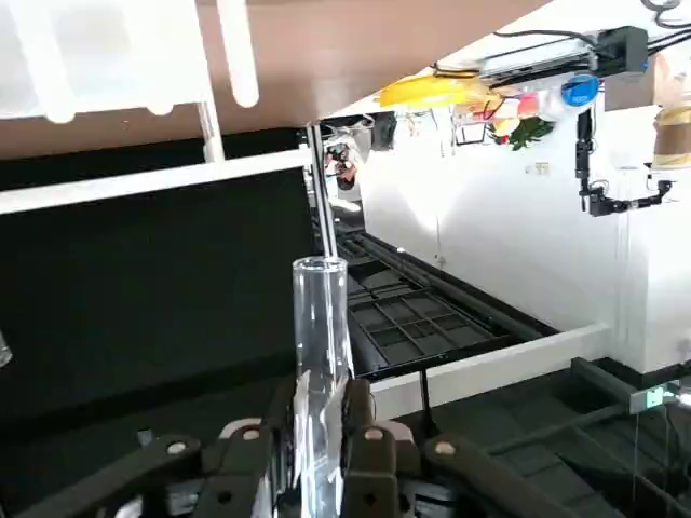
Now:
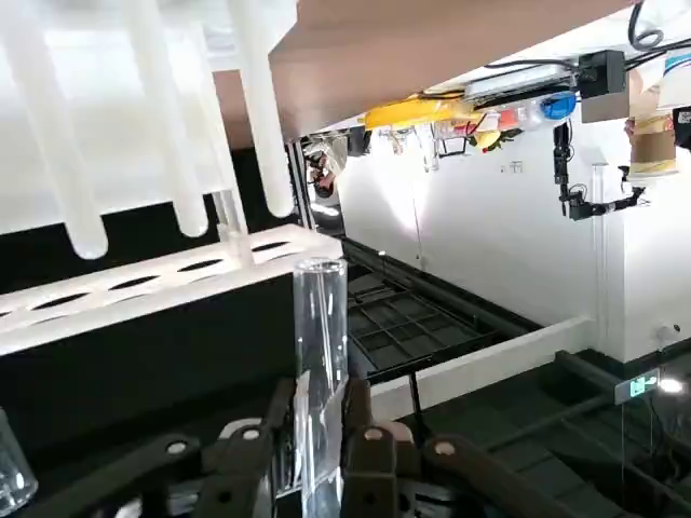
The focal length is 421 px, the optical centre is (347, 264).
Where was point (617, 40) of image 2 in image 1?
[637, 12]
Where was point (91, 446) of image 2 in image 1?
[102, 413]
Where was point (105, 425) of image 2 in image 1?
[116, 394]
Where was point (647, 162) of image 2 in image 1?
[670, 154]
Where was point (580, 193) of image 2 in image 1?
[601, 189]
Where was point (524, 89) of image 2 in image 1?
[541, 67]
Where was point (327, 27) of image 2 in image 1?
out of view
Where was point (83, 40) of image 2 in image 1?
out of view
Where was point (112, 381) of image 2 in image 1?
[125, 352]
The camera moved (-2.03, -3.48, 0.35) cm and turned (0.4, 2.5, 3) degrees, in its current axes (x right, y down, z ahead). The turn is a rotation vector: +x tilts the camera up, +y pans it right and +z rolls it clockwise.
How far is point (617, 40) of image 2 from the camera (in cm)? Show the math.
Same point in image 1: (637, 12)
Lens distortion: small
With the camera's turn undone = (637, 12) rotated by (-0.4, -2.5, -3) degrees = (597, 9)
Shift in y = 9 - 40 = -31 px
Pixels from centre = 9 - 264 = -255 px
Depth = (focal length · move down - pixels from centre · move ahead) / shift = (421 · (-3.48) - (-255) · 0.35) / (-31) = (-1465.08 - (-89.25)) / (-31) = -1375.83 / (-31) = 44.4 cm
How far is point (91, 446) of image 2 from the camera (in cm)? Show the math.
Same point in image 1: (102, 413)
Lens distortion: small
With the camera's turn undone = (102, 413) rotated by (-0.4, -2.5, -3) degrees = (85, 434)
Shift in y = 434 - 446 = -12 px
Pixels from centre = 434 - 264 = 170 px
Depth = (focal length · move down - pixels from centre · move ahead) / shift = (421 · (-3.48) - 170 · 0.35) / (-12) = (-1465.08 - 59.5) / (-12) = -1524.58 / (-12) = 127.0 cm
